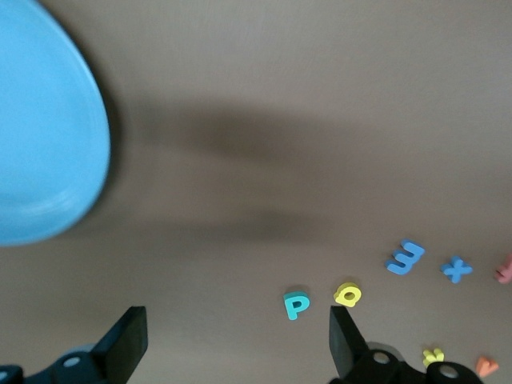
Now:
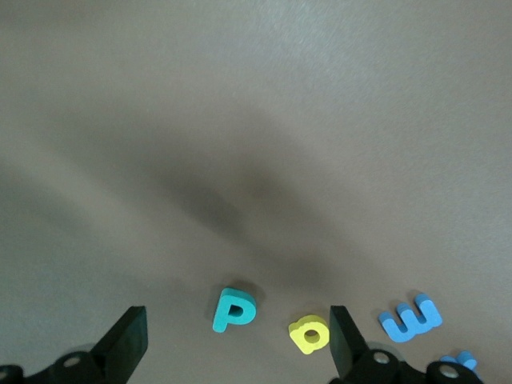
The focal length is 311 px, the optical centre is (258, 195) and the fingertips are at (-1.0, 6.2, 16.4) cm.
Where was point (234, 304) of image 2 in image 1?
[294, 301]
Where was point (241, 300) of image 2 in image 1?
[297, 297]
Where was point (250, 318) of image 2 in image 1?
[308, 304]
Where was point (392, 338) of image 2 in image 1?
[398, 274]
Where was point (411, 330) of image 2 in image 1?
[408, 263]
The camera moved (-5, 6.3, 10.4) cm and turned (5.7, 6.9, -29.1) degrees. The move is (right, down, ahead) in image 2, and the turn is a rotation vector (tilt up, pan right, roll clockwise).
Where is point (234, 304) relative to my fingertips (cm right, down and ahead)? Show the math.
In image 1: (294, 301)
Lens distortion: small
Without the rotation = (294, 301) rotated by (-5.7, -6.9, 29.1) degrees = (192, 331)
Parallax in x = 192 − 234 = -42 px
Pixels from centre = 192 − 258 = -66 px
Depth = (focal length × move right − pixels from centre × move ahead) / parallax = (311 × (-5) − (-66) × 10.4) / (-42) = (-1555 − (-686.4)) / (-42) = -868.6 / (-42) = 20.7 cm
Right of the camera = (x − centre x) × depth / focal length = (234 − 258) × 20.7 / 311 = -1.6 cm
Down from the camera = (y − centre y) × depth / focal length = (304 − 195) × 20.7 / 311 = 7.3 cm
Offset = (right, down, depth) − fingertips = (-1.6, 7.3, 20.7) − (-1.0, 6.2, 16.4) = (-0.6, 1.1, 4.3) cm
Would the fingertips close on that exact spot? no
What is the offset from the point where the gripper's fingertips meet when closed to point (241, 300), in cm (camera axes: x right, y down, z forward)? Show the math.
In image 1: (297, 297)
Lens distortion: small
Without the rotation = (297, 297) rotated by (-5.7, -6.9, 29.1) degrees = (197, 329)
Parallax in x = 197 − 241 = -44 px
Pixels from centre = 197 − 258 = -61 px
Depth = (focal length × move right − pixels from centre × move ahead) / parallax = (311 × (-5) − (-61) × 10.4) / (-44) = (-1555 − (-634.4)) / (-44) = -920.6 / (-44) = 20.9 cm
Right of the camera = (x − centre x) × depth / focal length = (241 − 258) × 20.9 / 311 = -1.1 cm
Down from the camera = (y − centre y) × depth / focal length = (300 − 195) × 20.9 / 311 = 7.1 cm
Offset = (right, down, depth) − fingertips = (-1.1, 7.1, 20.9) − (-1.0, 6.2, 16.4) = (-0.1, 0.9, 4.5) cm
Would the fingertips close on that exact spot? no
